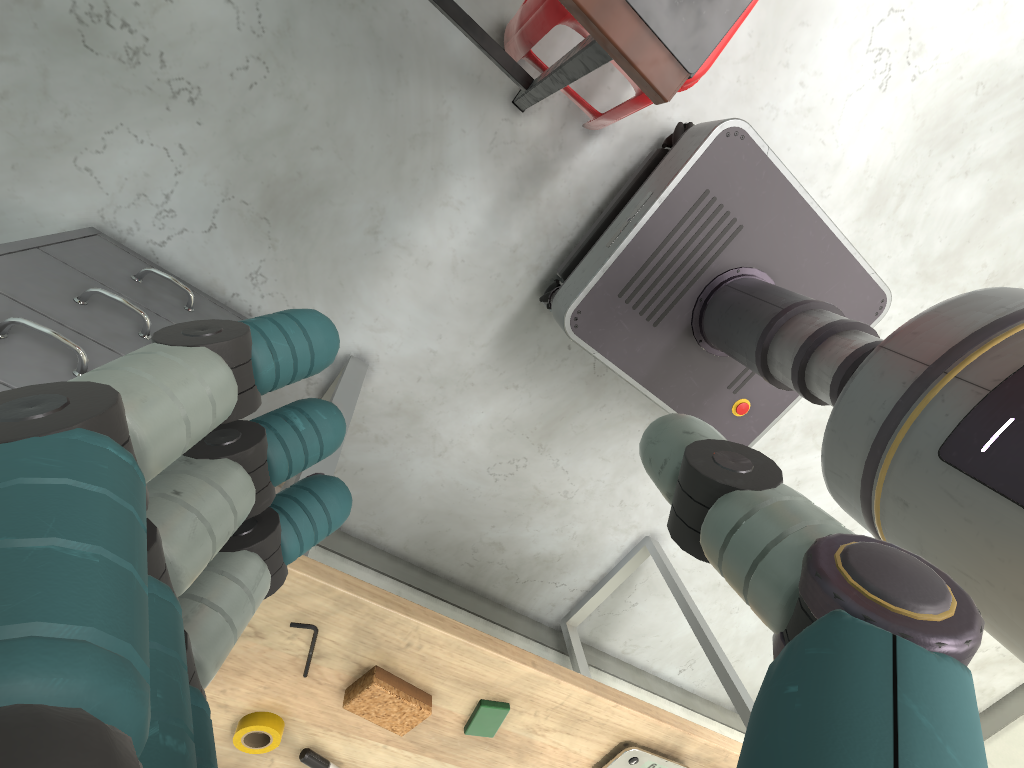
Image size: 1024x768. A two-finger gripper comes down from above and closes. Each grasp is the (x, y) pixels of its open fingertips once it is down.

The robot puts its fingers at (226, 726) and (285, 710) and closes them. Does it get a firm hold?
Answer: No

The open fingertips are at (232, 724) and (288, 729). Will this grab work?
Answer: Yes

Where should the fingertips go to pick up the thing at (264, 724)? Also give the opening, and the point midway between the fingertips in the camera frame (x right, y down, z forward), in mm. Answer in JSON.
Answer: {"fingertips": [[229, 725], [291, 730]], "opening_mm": 82, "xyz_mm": [-353, 483, 692]}

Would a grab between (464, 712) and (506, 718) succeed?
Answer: Yes

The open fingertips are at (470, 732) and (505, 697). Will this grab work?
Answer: Yes

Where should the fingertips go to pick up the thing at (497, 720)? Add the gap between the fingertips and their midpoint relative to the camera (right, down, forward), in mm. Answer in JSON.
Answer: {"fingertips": [[464, 705], [506, 723]], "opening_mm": 86, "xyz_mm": [-40, 507, 754]}

